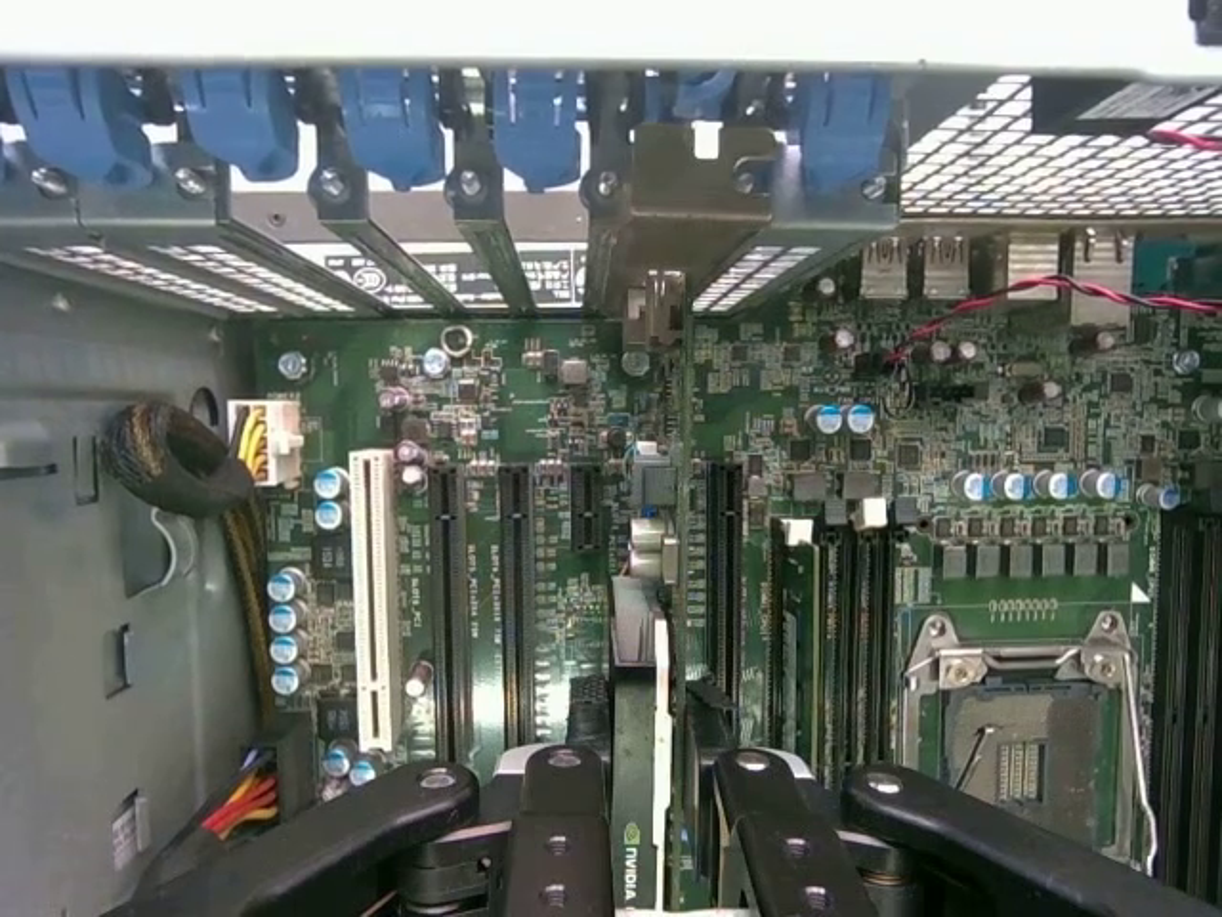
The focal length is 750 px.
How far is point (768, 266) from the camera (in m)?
0.15
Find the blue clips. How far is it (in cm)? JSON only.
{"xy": [390, 125], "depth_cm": 9.7}
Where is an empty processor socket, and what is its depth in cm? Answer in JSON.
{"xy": [1022, 736], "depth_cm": 23.4}
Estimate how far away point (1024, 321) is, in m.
0.22
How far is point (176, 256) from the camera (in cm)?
13.1
